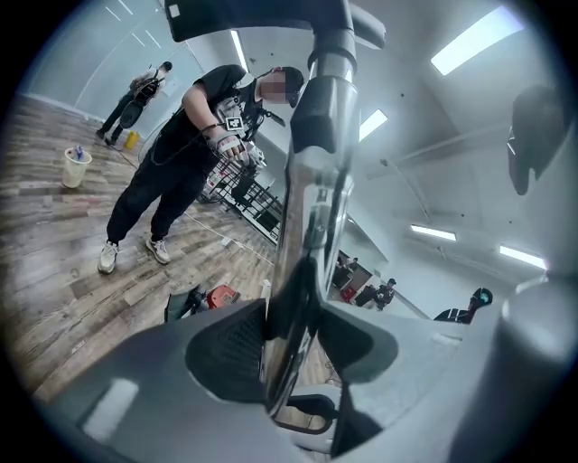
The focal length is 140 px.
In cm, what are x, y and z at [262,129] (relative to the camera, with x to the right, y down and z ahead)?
(-73.7, -280.7, 313.8)

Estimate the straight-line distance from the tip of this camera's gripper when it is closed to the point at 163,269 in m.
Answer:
1.249

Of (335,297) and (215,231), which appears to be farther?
(335,297)

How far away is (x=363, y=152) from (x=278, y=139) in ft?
7.088

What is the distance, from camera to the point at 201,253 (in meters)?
1.344

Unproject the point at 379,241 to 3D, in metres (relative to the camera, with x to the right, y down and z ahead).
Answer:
(2.687, 0.248, 3.650)

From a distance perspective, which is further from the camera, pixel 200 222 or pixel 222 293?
pixel 200 222

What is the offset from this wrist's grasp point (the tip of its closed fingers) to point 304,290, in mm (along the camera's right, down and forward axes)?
(0, -23, -40)

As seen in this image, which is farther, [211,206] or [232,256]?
[211,206]

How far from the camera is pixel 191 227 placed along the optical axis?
60.08 inches

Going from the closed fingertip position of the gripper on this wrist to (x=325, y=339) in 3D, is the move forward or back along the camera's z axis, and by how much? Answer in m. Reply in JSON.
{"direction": "back", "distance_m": 0.033}

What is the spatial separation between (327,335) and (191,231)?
1872 mm

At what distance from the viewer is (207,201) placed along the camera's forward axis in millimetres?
2520

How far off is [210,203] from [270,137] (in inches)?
91.54

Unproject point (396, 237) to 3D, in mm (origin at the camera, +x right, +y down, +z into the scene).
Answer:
(3359, 119, 3645)

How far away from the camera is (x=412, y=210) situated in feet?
8.911

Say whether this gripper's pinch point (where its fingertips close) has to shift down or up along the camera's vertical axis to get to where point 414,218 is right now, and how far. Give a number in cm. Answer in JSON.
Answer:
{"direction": "up", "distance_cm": 44.6}

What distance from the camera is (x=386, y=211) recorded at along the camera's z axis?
136.99 inches

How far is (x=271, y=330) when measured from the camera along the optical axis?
0.081 metres

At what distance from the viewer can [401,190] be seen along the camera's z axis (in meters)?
2.633

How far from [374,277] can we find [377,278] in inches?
6.39

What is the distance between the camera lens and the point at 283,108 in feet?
9.105

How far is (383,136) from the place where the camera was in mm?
2001

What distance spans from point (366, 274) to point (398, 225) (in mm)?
1955

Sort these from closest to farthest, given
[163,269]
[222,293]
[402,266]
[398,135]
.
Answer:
[222,293] < [163,269] < [398,135] < [402,266]

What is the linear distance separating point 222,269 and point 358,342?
5.277 ft

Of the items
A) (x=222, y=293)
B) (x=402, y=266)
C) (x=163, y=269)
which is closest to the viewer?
(x=222, y=293)
